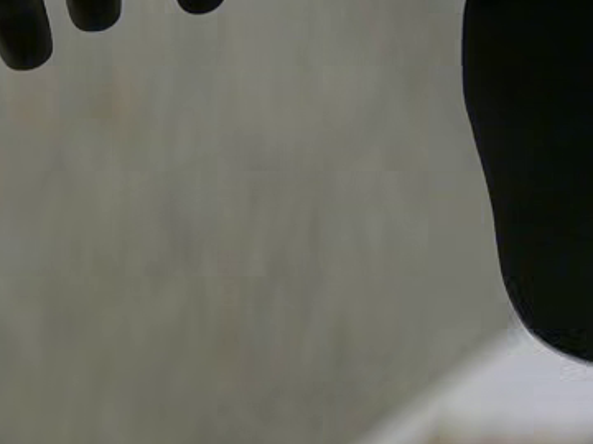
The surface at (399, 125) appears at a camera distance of 24.1 inches.
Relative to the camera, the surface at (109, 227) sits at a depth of 21.7 inches.
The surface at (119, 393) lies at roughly 22.0 inches from the camera.
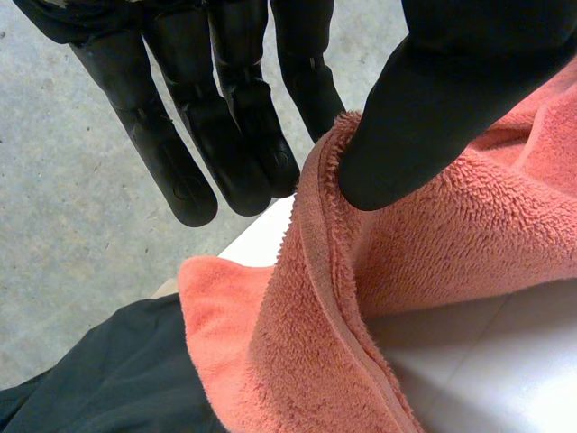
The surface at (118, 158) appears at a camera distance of 24.2 inches.
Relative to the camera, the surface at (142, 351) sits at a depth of 14.0 inches.
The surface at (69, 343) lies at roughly 23.9 inches from the camera.
